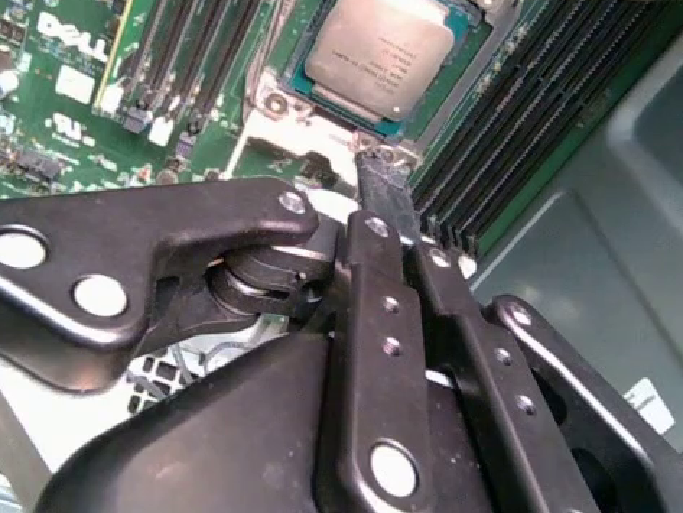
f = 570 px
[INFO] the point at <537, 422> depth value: 0.085 metres
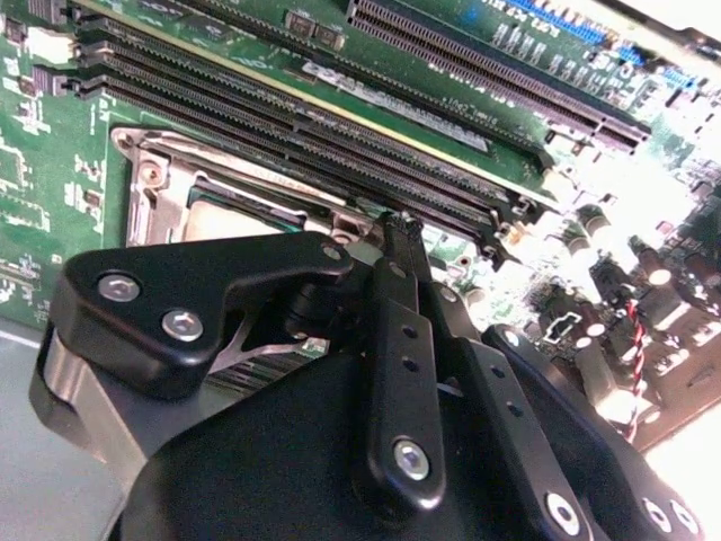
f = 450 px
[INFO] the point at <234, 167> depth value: 0.150 metres
